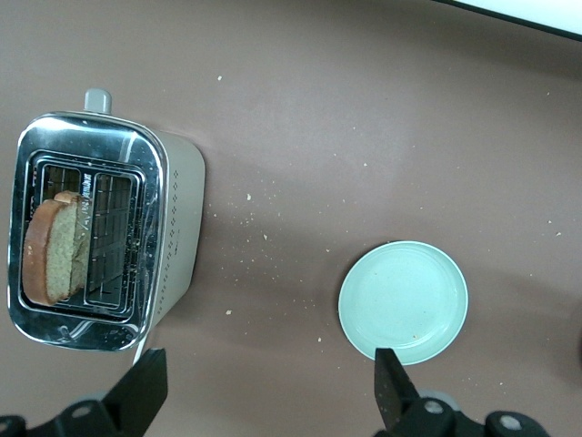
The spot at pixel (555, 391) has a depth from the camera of 585 mm.
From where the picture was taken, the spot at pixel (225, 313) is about 557 mm away.
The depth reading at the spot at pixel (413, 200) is 537 mm.
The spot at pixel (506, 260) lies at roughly 553 mm from the camera.
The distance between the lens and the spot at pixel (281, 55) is 506 mm.
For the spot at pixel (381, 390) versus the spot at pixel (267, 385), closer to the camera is the spot at pixel (381, 390).
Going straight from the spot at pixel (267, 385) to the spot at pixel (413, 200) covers 377 mm.
